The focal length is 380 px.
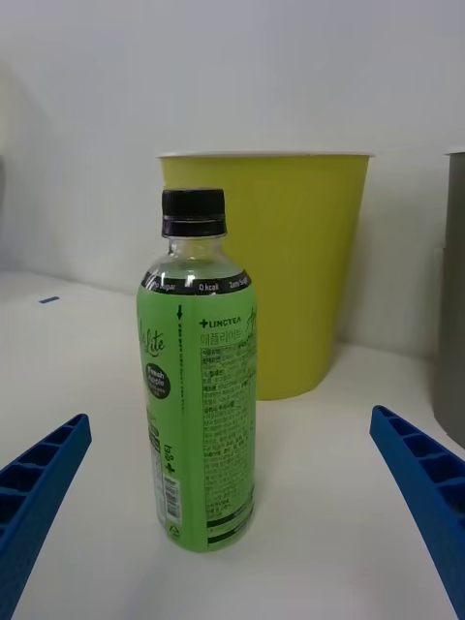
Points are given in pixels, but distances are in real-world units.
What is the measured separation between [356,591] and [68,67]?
0.780 metres

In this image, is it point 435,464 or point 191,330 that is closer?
point 435,464

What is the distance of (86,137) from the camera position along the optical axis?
2.147 ft

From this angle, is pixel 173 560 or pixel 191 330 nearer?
pixel 191 330

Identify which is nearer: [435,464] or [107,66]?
[435,464]

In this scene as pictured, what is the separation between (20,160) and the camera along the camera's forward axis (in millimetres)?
773

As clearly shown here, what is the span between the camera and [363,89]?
401 millimetres

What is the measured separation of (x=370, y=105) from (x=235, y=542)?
427 mm

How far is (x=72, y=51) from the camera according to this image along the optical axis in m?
0.613

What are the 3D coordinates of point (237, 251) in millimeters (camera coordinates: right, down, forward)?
(6, -50, 319)

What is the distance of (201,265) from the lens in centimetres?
17.8

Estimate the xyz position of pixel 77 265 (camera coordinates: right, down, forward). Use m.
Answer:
(-0.315, -0.093, 0.780)

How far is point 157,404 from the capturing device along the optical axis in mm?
196

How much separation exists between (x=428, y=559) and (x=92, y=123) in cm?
71.5

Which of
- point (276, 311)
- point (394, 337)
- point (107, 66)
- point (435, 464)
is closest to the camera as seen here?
point (435, 464)

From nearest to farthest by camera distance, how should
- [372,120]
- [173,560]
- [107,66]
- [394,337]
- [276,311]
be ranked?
[173,560], [276,311], [372,120], [394,337], [107,66]

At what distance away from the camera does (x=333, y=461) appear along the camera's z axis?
29.8cm

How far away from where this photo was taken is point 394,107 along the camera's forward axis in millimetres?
391

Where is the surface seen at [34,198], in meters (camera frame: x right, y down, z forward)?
(-0.410, -0.235, 0.786)

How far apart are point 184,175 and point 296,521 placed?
26.8cm

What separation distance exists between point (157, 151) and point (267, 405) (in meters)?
0.424

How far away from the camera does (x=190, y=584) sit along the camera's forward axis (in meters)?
0.210

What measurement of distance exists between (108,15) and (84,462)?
61.4 centimetres
